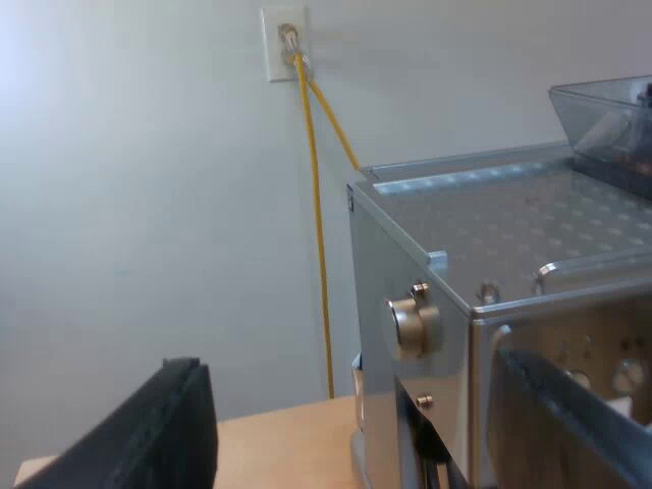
Could you work out the distance between the wall socket located at 278,45 and the espresso machine located at 489,245?
[A] 49.8 centimetres [B] 87.4 centimetres
B
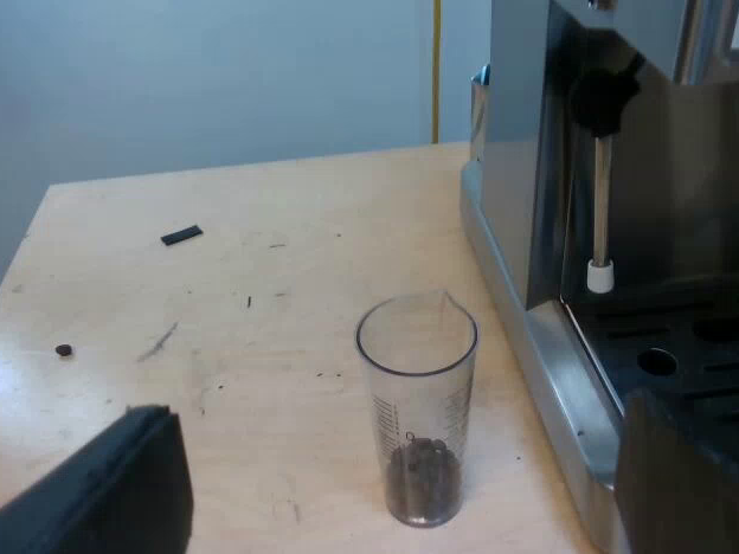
Could you work out the distance between the plain light blue-grey wall located at 206,73 and the surface at 490,140?
[A] 72.4 centimetres [B] 36.5 centimetres
A
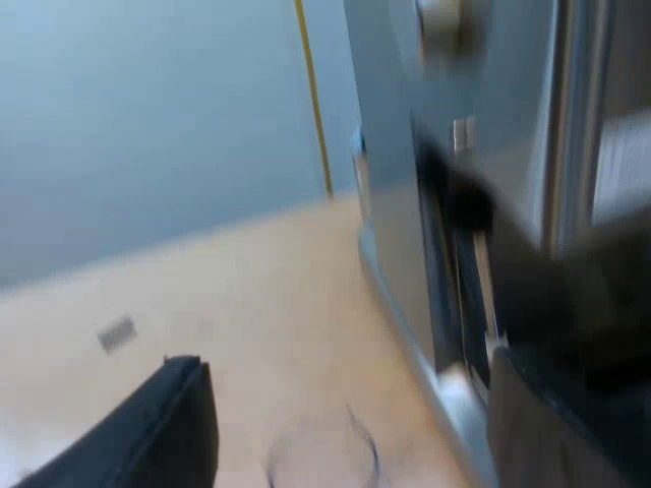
Could you work out the distance between the surface at 419,372 and the surface at 608,302?
[A] 6.5 centimetres [B] 13.1 centimetres [C] 26.1 centimetres
B
